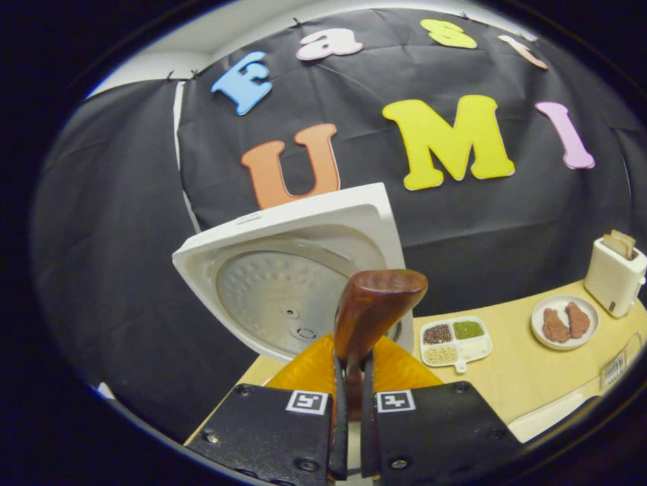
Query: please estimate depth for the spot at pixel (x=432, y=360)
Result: ~340 millimetres
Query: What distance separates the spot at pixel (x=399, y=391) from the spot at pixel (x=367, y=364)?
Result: ~32 millimetres
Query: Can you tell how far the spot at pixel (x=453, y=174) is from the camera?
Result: ~487 millimetres
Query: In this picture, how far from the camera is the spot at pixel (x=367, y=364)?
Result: ~93 millimetres
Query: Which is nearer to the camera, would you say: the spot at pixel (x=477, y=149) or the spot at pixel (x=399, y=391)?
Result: the spot at pixel (x=399, y=391)
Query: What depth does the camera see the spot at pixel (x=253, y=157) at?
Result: ~579 millimetres
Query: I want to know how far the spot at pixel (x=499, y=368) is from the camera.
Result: ~240 millimetres
